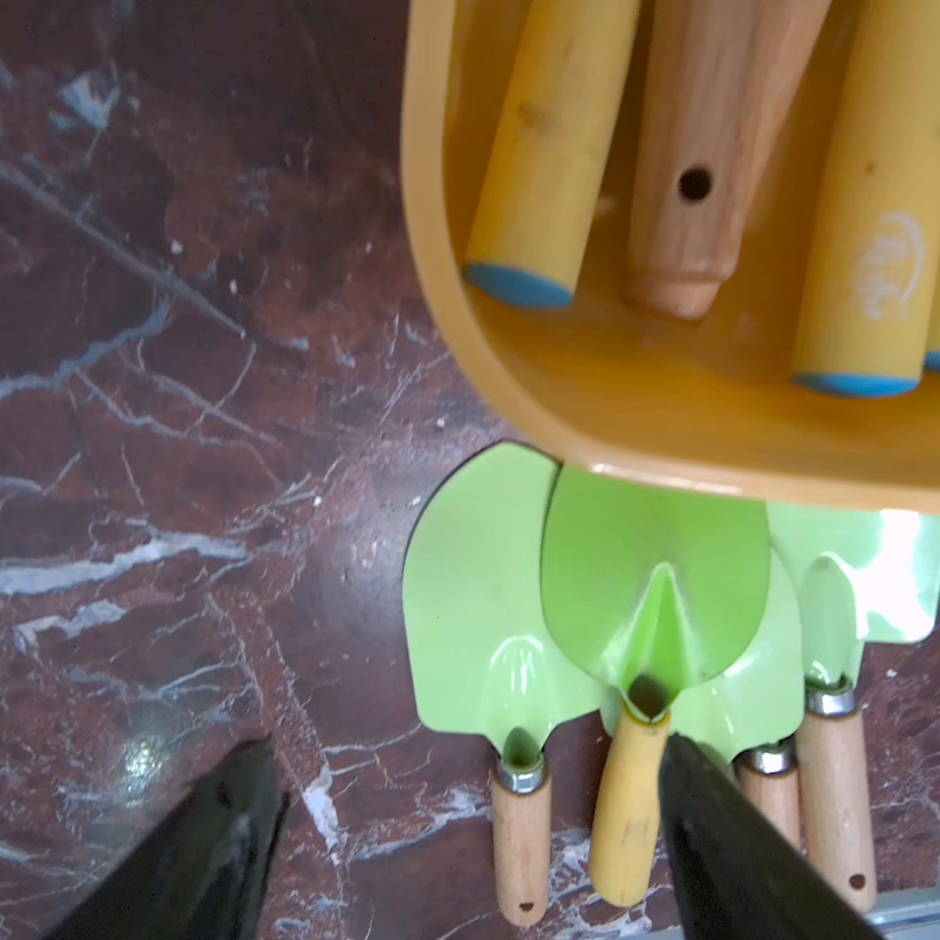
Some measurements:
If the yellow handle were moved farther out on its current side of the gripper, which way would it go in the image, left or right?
Right.
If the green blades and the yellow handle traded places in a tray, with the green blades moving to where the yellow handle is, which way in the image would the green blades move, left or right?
Right.
